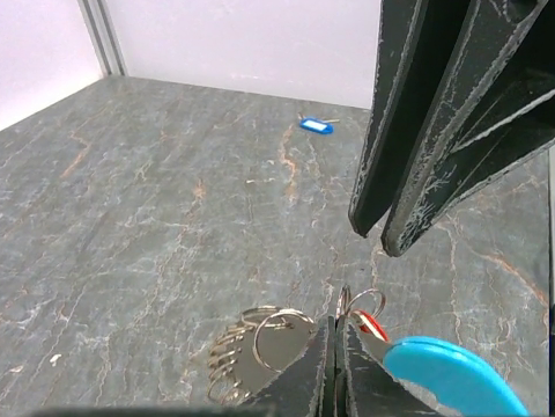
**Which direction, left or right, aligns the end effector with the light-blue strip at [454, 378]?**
Right

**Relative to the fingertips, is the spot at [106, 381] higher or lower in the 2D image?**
Lower

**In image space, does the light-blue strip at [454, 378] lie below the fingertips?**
Yes

